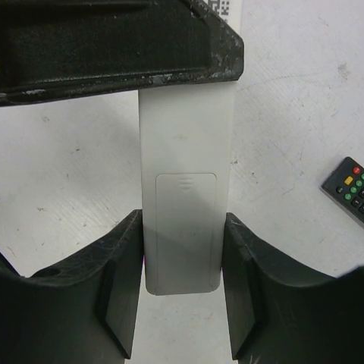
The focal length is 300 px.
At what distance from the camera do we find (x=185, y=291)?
13.6 cm

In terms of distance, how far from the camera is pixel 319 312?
0.04 meters

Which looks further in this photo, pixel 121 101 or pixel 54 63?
pixel 121 101

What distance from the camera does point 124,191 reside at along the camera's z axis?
34.3cm

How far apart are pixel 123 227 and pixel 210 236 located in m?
0.04

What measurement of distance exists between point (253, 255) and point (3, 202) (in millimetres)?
341

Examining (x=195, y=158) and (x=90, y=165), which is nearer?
(x=195, y=158)

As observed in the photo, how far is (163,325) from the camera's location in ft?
1.09

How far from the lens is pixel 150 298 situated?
1.096 ft

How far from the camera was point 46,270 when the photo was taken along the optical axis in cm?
7.5

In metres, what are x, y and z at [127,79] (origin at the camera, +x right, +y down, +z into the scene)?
(-0.016, -0.031, 0.090)

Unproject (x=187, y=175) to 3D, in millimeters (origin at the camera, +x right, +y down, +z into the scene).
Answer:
(2, -3, 116)

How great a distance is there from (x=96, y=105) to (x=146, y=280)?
0.27m

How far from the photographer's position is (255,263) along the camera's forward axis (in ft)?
0.27

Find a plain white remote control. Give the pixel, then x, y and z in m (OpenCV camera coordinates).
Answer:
[186,190], at (0.002, 0.003, 0.119)

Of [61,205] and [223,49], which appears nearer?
[223,49]

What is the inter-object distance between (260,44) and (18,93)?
0.34 m

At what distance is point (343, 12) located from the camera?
1.165 feet
